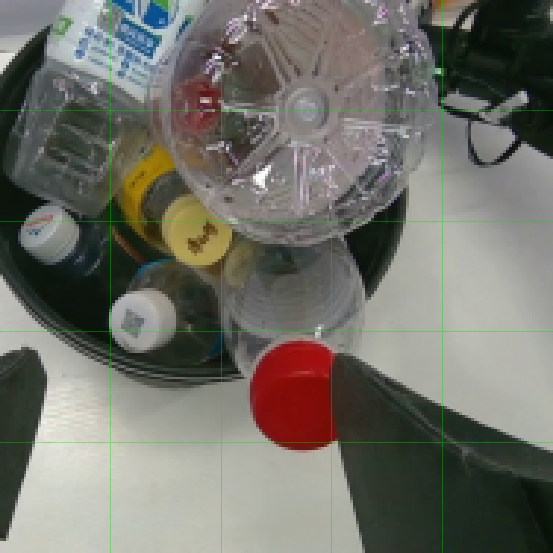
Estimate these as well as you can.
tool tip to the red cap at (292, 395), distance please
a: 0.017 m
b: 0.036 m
b
